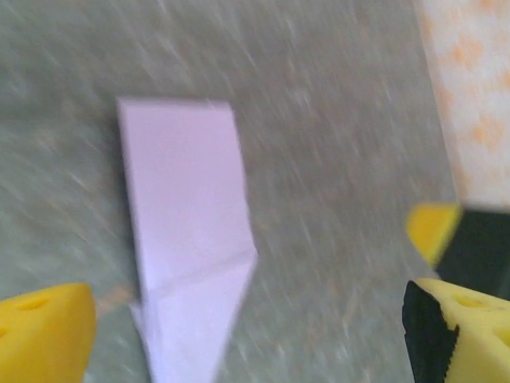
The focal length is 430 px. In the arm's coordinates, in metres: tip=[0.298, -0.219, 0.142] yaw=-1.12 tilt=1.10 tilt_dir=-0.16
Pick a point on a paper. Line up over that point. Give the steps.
Paper: pixel (183, 157)
Spot straight below the gripper: (17, 305)
Offset right in the image ≈ 0.082 m
Offset up in the image ≈ 0.086 m
Image right, in the arm's axes = (cos(yaw), sin(yaw)) = (cos(-1.12), sin(-1.12)) = (0.436, -0.900)
Image up, in the arm's axes = (-sin(yaw), cos(yaw)) = (0.900, 0.436)
Move = offset right × image right + offset up × image up = 0.082 × (0.436, -0.900) + 0.086 × (0.900, 0.436) = (0.113, -0.036) m
Target = tip + move = (0.298, -0.219) + (0.113, -0.036) = (0.411, -0.255) m
Distance to move = √(0.113² + (-0.036)²) = 0.119 m
Lined up before moving (within 0.02 m)? 0.119 ≥ 0.02, so no
